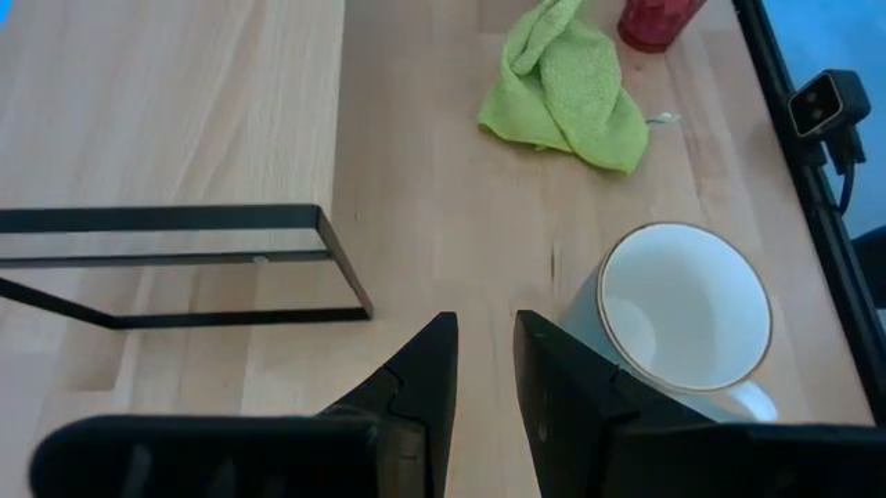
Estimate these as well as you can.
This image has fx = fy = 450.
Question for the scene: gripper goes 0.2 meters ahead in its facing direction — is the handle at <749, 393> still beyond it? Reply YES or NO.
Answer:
NO
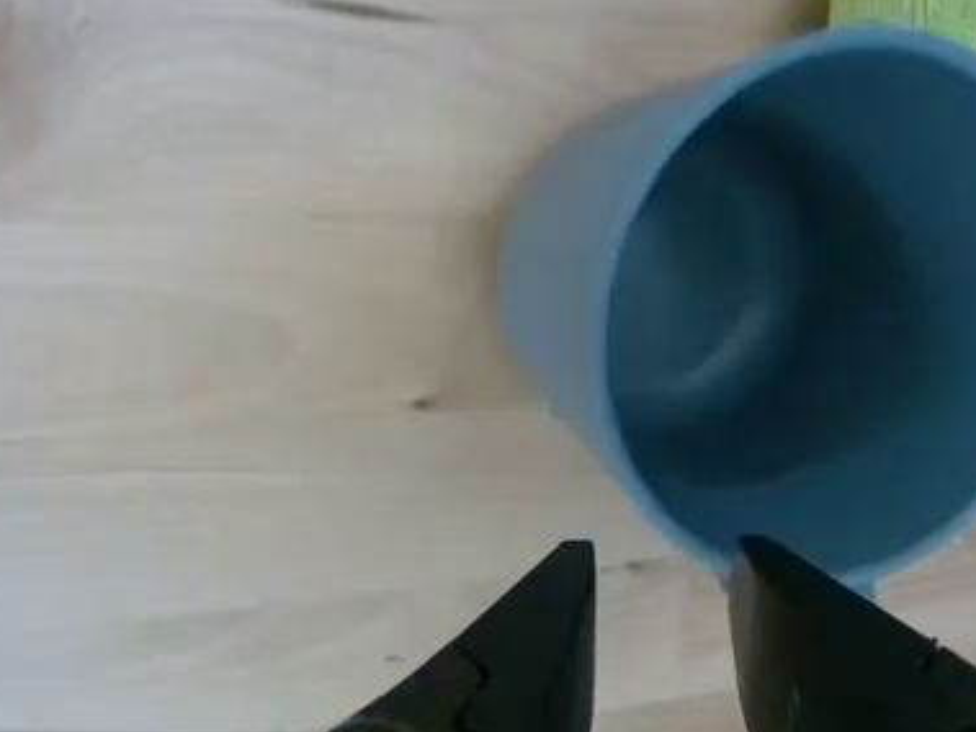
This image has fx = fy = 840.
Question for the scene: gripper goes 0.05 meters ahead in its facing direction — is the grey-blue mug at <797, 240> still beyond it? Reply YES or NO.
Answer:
YES
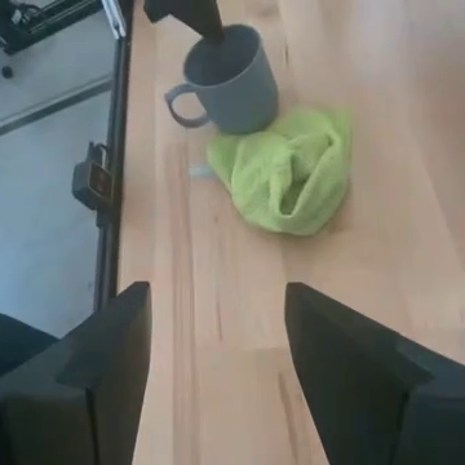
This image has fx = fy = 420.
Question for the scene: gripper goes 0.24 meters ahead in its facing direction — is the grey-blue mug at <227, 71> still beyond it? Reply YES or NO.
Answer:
YES
